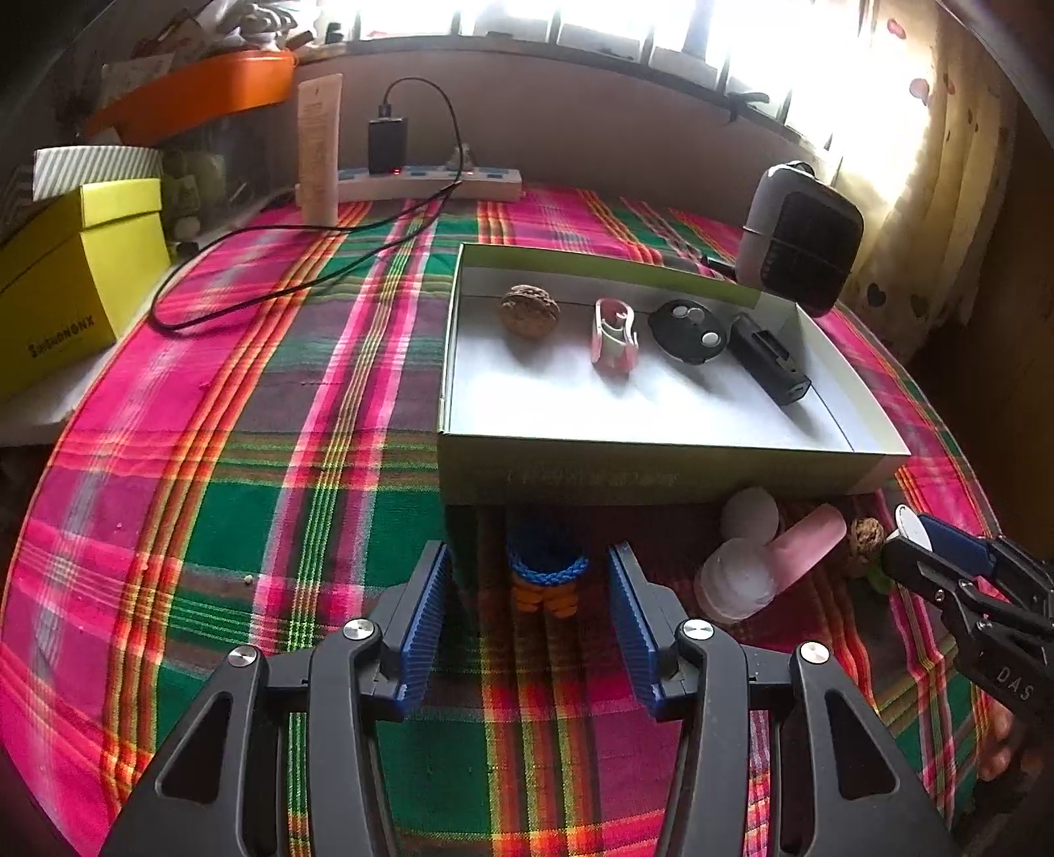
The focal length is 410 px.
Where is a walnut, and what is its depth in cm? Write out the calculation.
Location: (528, 310)
Endpoints: (503, 298), (556, 324)
Size in pixels = √((556 - 503)² + (324 - 298)²) = 59 px
Physical size ≈ 3.0 cm
Distance from the camera = focal length · physical size / size in pixels = 410 · 3.0 / 59 = 20.8 cm
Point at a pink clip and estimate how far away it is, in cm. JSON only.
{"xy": [612, 349], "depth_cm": 19.9}
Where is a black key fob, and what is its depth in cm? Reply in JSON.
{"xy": [686, 328], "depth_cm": 21.0}
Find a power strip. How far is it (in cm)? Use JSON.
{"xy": [481, 182], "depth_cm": 36.0}
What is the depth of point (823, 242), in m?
0.253
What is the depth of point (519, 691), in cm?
10.3
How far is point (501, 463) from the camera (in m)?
0.121
